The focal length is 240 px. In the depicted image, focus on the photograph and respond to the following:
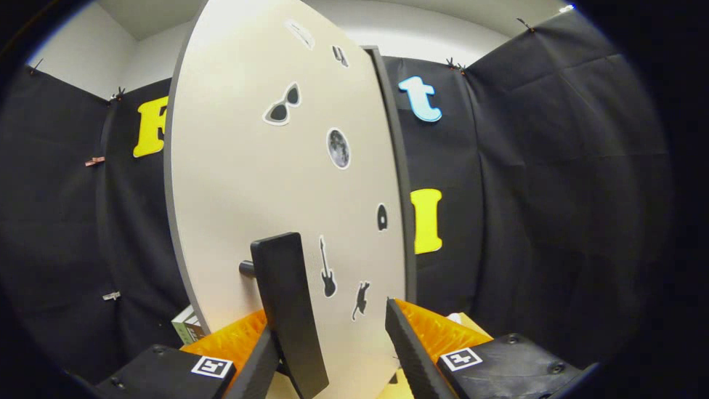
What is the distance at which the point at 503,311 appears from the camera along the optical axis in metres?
0.99

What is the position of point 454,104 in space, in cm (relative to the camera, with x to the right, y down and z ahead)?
(54.4, -58.1, 110.4)

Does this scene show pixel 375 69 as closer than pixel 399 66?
Yes

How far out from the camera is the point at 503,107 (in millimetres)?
948

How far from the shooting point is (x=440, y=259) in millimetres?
1118

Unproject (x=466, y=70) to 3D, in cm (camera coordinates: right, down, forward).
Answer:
(68.4, -86.8, 110.0)

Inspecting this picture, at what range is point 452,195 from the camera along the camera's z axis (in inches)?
43.75

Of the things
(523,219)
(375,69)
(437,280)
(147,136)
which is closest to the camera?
(375,69)

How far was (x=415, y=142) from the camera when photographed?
1.06m

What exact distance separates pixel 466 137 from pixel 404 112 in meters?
0.37

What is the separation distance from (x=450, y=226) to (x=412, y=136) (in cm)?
52.9

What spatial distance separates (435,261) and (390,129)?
938mm

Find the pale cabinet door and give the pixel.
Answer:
[269, 175]

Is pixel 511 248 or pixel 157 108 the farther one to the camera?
pixel 511 248

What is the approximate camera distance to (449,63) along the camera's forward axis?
112.0 centimetres

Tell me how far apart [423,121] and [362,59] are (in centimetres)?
80.2

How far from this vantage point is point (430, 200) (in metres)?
1.10

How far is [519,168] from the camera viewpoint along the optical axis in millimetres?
936
